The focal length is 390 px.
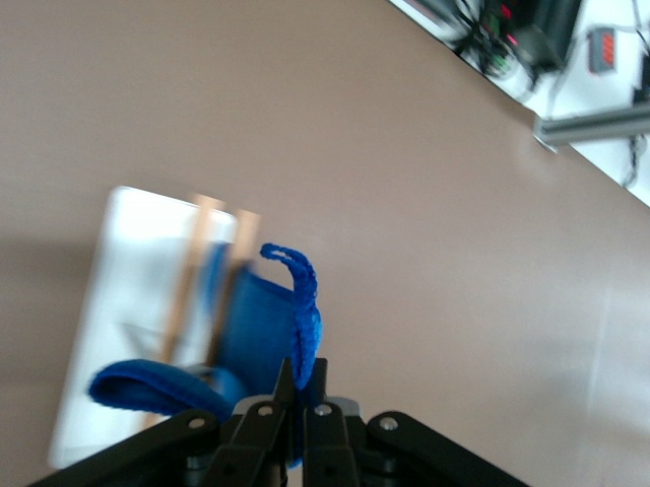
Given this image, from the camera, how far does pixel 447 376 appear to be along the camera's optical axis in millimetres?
633

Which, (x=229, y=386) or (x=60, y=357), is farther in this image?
(x=60, y=357)

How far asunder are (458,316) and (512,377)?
0.762ft

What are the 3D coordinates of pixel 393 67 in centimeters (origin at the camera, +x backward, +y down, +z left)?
(-51.9, -23.9, -8.7)

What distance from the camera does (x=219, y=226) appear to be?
0.385 m

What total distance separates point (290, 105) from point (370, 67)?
133 mm

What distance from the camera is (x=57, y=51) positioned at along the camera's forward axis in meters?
0.309

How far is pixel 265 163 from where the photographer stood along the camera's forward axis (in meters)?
0.420

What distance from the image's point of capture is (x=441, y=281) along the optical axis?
1.990 feet

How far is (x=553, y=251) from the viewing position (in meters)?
0.815

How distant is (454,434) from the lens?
25.80 inches

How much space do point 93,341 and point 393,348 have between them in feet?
1.222

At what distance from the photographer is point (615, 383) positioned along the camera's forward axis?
1.091 meters

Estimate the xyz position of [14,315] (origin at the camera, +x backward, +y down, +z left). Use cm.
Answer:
(-30.4, 5.2, 24.5)

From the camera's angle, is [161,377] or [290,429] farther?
[161,377]

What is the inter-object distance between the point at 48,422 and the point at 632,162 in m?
1.297

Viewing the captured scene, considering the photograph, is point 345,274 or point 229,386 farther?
point 345,274

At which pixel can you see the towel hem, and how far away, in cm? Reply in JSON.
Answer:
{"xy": [306, 316], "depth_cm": 13.9}
